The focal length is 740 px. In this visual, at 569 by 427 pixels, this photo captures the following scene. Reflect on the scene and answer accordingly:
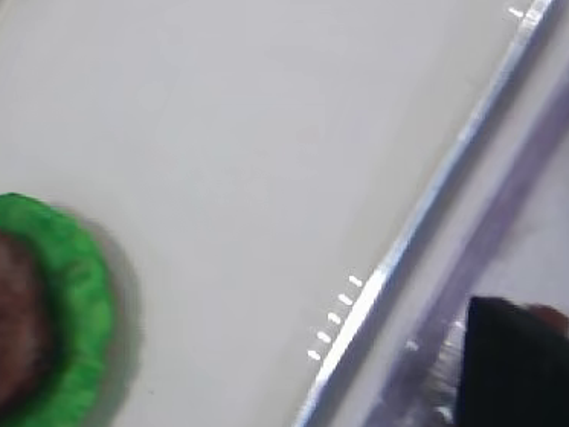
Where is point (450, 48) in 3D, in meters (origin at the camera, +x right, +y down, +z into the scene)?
(0.068, -0.068, 0.313)

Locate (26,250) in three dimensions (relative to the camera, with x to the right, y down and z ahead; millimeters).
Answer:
(-108, 16, 307)

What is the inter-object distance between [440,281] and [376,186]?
1.78 inches

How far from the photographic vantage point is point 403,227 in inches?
11.79

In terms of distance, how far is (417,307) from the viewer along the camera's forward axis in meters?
0.30

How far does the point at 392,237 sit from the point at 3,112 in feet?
0.64

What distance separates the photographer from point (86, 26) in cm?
35.1

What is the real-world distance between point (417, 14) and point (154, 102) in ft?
0.40

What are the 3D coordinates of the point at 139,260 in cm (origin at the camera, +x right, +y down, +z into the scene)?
(-6.4, 2.1, 32.6)

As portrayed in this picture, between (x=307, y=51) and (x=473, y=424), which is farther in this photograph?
(x=307, y=51)

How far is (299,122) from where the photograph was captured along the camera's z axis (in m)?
0.32

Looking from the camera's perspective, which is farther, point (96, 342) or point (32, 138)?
point (32, 138)

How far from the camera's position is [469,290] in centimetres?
29.9

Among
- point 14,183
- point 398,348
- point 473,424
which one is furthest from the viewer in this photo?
point 14,183

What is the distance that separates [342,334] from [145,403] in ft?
0.29

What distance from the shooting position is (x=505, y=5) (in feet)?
1.02

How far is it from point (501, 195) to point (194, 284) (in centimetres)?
13.0

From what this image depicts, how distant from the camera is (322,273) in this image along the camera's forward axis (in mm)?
309

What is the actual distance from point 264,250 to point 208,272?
1.04 inches

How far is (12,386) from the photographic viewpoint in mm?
294

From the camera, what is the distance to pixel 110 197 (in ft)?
1.10

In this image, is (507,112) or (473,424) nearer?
(473,424)

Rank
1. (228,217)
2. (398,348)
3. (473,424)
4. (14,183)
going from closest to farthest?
1. (473,424)
2. (398,348)
3. (228,217)
4. (14,183)
